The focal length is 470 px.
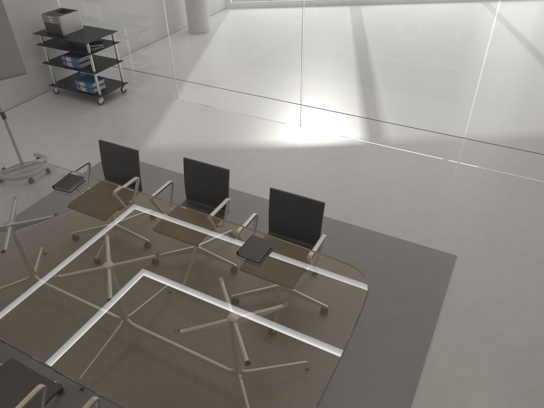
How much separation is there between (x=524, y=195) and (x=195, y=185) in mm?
3190

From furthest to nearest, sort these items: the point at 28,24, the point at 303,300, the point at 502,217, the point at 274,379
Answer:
the point at 28,24
the point at 502,217
the point at 303,300
the point at 274,379

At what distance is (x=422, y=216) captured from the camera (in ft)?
14.4

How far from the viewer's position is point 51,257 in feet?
9.70

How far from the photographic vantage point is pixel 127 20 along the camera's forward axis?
6.19 metres

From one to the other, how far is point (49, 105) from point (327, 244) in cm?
456

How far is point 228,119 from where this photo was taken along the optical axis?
6030 millimetres

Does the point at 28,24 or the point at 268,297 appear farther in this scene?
the point at 28,24

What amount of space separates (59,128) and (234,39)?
2.45 m

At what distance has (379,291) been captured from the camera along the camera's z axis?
11.9 feet

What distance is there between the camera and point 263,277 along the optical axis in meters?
2.79

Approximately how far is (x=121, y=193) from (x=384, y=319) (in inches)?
84.6

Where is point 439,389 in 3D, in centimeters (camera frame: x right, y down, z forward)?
(106, 117, 298)

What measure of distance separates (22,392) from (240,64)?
4.30 metres

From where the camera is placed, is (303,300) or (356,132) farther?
(356,132)

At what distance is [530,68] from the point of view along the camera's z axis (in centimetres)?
428

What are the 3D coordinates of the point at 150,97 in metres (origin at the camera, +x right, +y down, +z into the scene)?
(-1.71, -1.49, 6.60)

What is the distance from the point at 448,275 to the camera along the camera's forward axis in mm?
3760

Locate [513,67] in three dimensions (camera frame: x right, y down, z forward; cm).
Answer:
(223, -126, 434)

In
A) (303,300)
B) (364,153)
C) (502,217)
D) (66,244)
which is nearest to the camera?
(303,300)

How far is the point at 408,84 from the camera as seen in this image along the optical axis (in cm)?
490

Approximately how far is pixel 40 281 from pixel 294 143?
3380mm
